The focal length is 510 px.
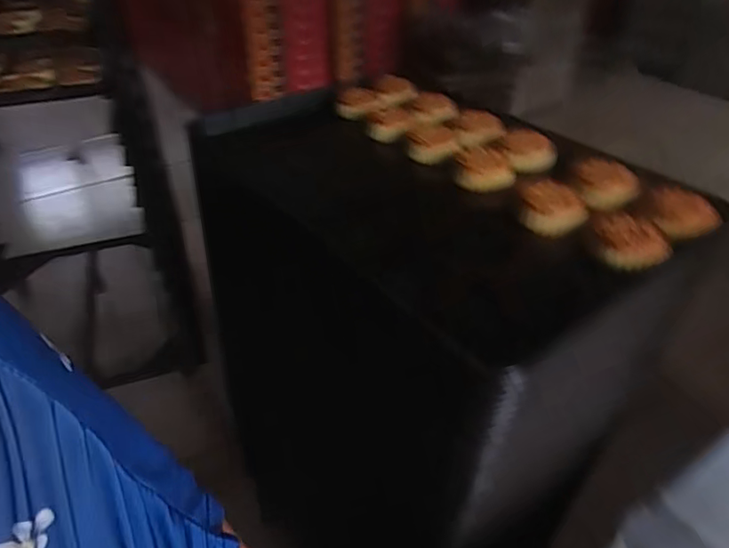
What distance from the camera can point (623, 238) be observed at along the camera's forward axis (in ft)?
1.660

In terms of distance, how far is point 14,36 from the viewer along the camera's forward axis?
98.3 cm

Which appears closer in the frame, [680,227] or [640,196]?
[680,227]

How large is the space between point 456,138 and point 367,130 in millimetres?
131

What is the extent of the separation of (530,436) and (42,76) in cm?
119.2

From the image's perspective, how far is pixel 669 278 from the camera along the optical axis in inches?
18.85

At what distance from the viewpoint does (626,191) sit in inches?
23.33

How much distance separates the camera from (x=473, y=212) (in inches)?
27.48

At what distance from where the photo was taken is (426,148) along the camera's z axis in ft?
2.291

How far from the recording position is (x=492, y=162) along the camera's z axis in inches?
25.28

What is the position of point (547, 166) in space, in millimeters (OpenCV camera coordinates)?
(246, -144, 688)

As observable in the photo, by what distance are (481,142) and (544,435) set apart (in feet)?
1.532

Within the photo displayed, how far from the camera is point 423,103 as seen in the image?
80.0 centimetres

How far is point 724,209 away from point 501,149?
26.4 centimetres

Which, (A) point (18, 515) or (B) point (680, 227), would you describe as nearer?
(A) point (18, 515)

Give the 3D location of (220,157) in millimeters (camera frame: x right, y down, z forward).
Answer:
(-225, -183, 803)

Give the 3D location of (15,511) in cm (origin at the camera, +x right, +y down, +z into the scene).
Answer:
(-10.8, 7.3, 15.9)

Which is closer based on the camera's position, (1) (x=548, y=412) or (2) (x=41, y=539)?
(2) (x=41, y=539)

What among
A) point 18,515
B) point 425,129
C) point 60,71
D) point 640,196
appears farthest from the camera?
point 60,71

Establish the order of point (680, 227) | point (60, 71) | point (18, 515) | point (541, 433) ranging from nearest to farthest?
point (18, 515) < point (680, 227) < point (541, 433) < point (60, 71)

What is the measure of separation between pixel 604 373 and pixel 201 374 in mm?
1298

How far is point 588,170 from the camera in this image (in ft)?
2.006

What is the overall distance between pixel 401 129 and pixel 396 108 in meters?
0.068
